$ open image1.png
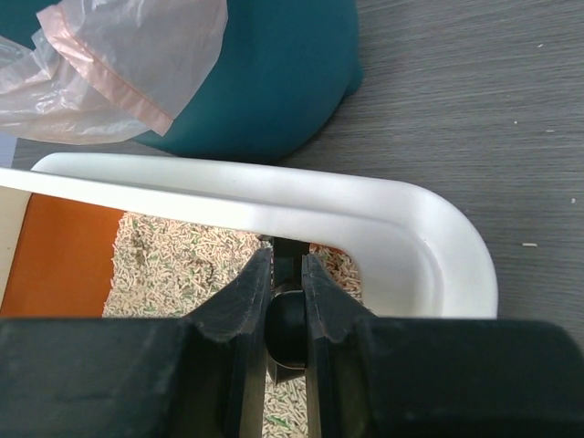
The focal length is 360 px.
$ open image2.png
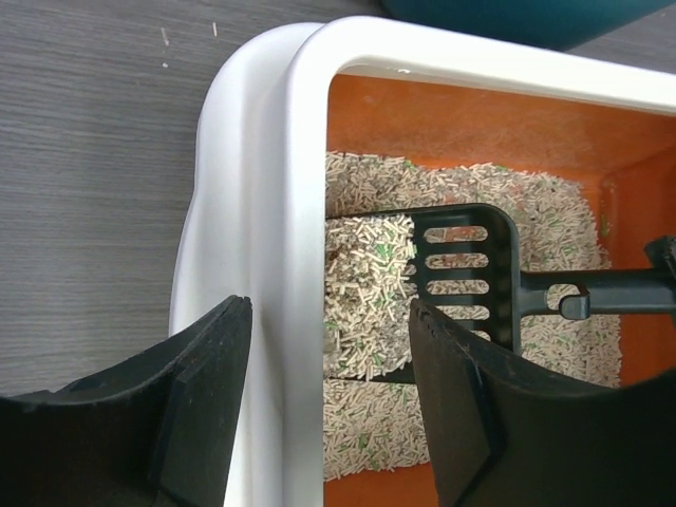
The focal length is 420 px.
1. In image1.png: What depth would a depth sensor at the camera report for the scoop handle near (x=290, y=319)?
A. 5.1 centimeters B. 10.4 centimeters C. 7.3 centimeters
B
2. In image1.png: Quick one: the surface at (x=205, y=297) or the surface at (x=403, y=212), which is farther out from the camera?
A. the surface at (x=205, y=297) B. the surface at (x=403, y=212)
A
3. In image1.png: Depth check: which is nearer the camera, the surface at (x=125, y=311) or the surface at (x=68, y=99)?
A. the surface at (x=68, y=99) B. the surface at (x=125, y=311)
A
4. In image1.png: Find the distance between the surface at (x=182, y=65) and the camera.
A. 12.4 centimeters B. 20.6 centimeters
A
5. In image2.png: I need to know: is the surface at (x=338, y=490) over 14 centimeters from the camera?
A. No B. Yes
B
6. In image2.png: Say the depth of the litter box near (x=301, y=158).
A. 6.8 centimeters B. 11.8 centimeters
B
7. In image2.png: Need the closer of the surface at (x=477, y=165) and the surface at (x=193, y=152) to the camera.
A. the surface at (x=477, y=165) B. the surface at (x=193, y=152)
B
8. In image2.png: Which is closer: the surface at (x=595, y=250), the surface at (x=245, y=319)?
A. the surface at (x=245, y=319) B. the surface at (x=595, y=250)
A
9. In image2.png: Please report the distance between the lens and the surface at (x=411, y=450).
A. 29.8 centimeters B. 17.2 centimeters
A
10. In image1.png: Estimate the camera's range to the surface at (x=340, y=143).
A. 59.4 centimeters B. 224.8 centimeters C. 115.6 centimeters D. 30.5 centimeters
D
